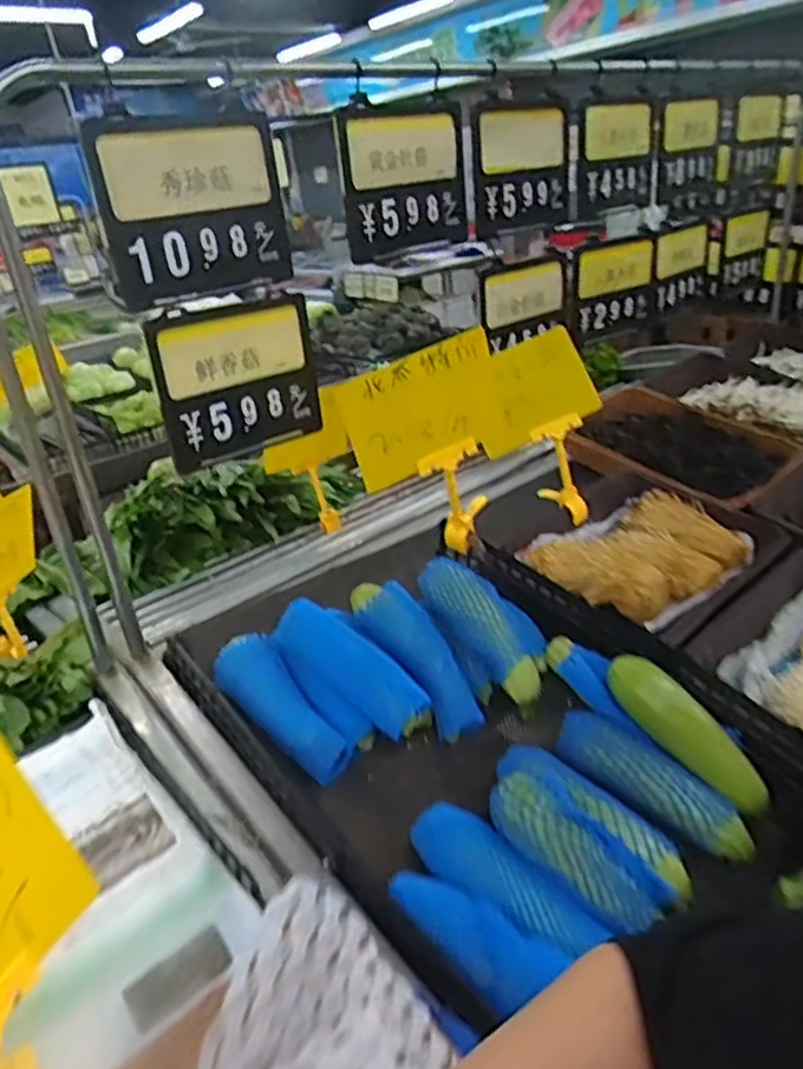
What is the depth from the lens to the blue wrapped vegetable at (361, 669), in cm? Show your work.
Edges: (286, 610), (424, 720)
Real size parallel to the image plane ≈ 20.6 cm
Size in the image = √((424 - 286)² + (720 - 610)²) = 176 px
Focal length ≈ 710 px
Distance = focal length · real size / size in the image = 710 · 20.6 / 176 = 83.1 cm
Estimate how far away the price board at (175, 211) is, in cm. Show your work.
Edges: (170, 116), (207, 296)
Real size parallel to the image plane ≈ 21.4 cm
Size in the image = √((207 - 170)² + (296 - 116)²) = 184 px
Distance = focal length · real size / size in the image = 710 · 21.4 / 184 = 82.6 cm
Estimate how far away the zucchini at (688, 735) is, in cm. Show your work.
Edges: (612, 660), (767, 808)
Real size parallel to the image plane ≈ 22.5 cm
Size in the image = √((767 - 612)² + (808 - 660)²) = 214 px
Distance = focal length · real size / size in the image = 710 · 22.5 / 214 = 74.6 cm
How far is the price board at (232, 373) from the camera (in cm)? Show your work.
Edges: (158, 398), (315, 364)
Real size parallel to the image plane ≈ 20.6 cm
Size in the image = √((315 - 158)² + (398 - 364)²) = 161 px
Distance = focal length · real size / size in the image = 710 · 20.6 / 161 = 90.8 cm
